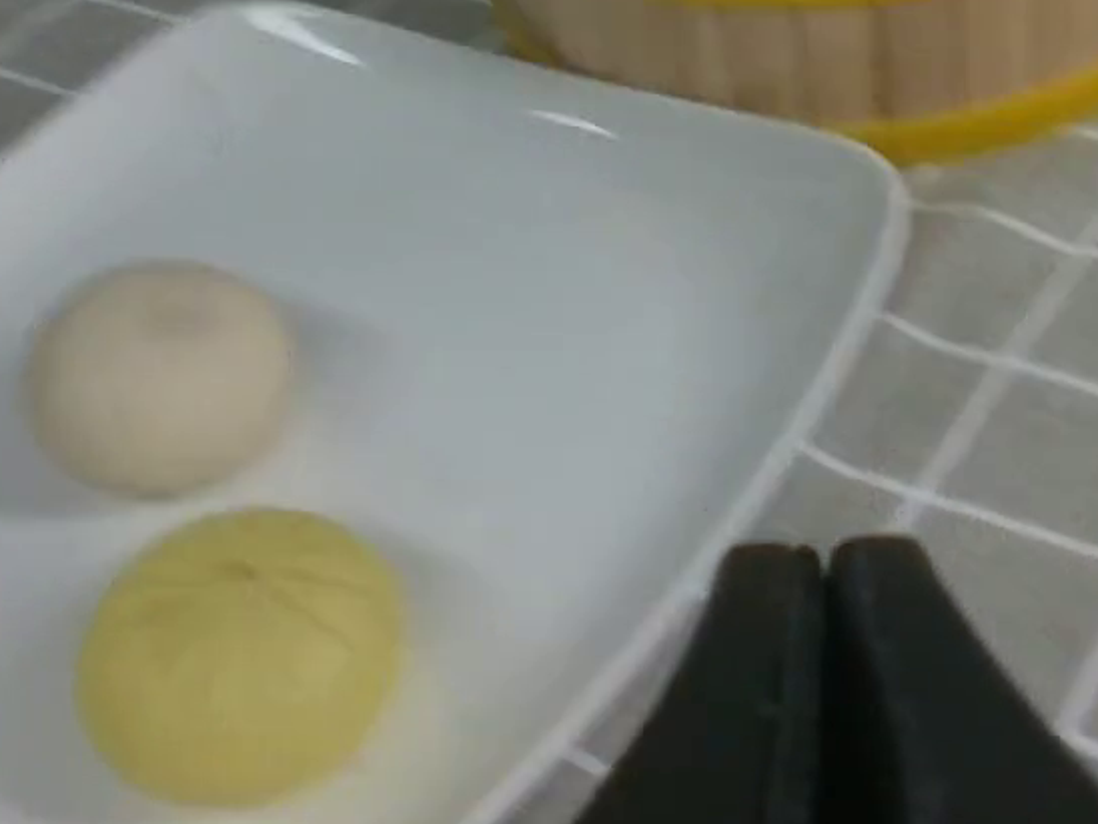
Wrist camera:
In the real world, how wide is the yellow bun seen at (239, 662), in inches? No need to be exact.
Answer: 2 inches.
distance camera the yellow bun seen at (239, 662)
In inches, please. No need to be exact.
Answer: 12 inches.
